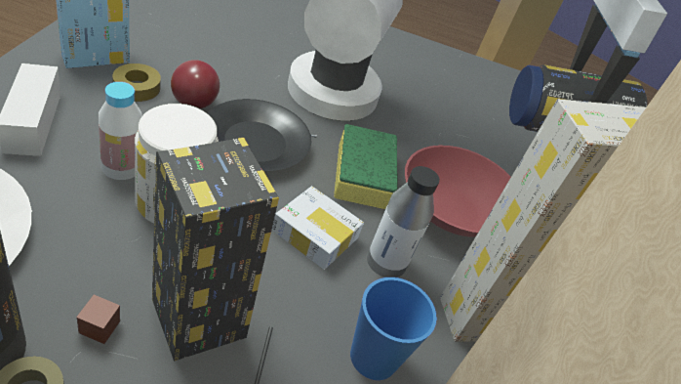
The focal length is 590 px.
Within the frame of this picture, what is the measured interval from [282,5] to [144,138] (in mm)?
588

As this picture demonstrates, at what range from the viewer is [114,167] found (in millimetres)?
677

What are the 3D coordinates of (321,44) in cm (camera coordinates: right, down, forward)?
(-2.6, -20.2, 80.6)

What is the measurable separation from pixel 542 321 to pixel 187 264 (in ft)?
0.85

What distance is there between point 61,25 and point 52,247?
33.3 cm

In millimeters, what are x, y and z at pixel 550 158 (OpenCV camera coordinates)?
(172, -27, 497)

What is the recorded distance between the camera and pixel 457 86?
1.02m

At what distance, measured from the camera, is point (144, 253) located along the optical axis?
62.6 cm

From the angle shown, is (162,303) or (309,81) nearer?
(162,303)

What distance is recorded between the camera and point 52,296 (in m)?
0.56

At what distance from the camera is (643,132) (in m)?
0.35

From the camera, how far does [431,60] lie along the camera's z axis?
106.6cm

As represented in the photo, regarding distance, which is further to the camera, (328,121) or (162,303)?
(328,121)

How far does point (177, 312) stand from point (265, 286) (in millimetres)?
150

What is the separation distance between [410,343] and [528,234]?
0.14m

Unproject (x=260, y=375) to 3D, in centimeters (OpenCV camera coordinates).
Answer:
(-7.5, 17.3, 55.8)

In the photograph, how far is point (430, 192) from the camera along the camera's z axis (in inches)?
23.75

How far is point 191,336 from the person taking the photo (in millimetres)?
533

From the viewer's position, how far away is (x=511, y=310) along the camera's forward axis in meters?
0.47

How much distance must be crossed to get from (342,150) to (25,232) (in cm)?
38.2
